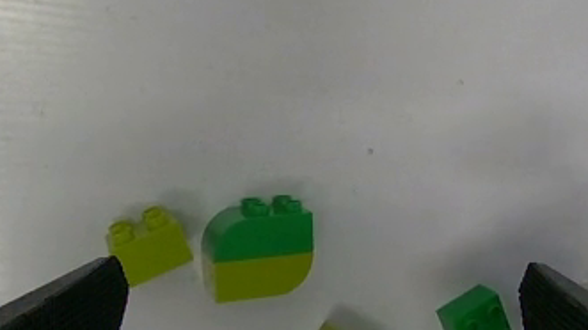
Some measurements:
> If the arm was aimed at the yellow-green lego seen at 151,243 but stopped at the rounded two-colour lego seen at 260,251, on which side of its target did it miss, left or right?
right
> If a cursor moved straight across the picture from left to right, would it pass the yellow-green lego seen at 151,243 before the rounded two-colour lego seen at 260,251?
yes
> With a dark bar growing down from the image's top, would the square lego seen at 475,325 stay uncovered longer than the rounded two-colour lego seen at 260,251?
yes
